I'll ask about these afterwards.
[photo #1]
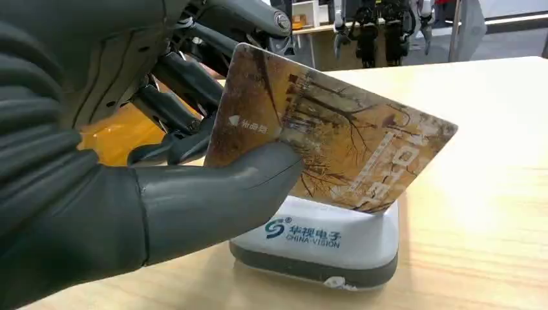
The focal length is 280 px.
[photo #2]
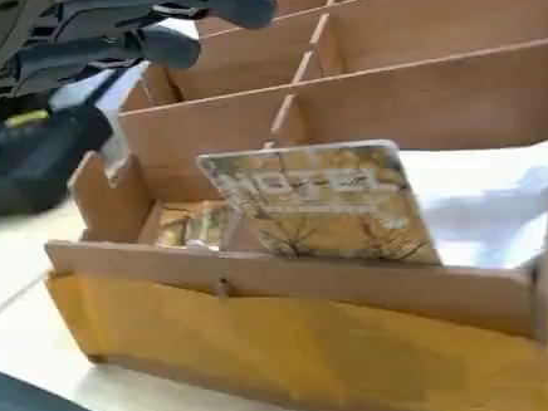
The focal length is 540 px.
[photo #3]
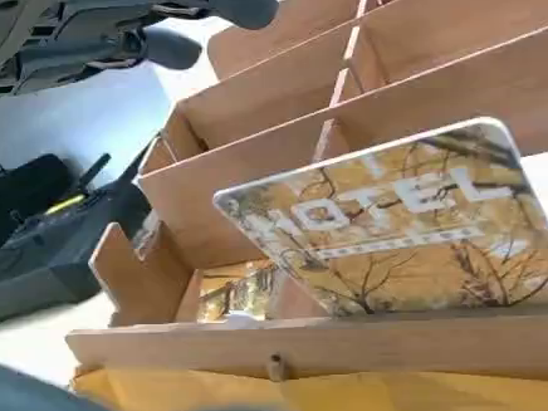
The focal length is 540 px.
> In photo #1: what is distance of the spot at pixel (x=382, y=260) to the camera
0.12 m
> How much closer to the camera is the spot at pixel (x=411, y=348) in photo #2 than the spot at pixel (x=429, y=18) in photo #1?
1.40 m
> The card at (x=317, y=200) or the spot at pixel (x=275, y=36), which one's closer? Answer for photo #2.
the card at (x=317, y=200)
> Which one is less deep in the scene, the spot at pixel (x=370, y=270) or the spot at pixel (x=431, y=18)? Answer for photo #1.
the spot at pixel (x=370, y=270)
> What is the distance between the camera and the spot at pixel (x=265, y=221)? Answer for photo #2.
0.15 m
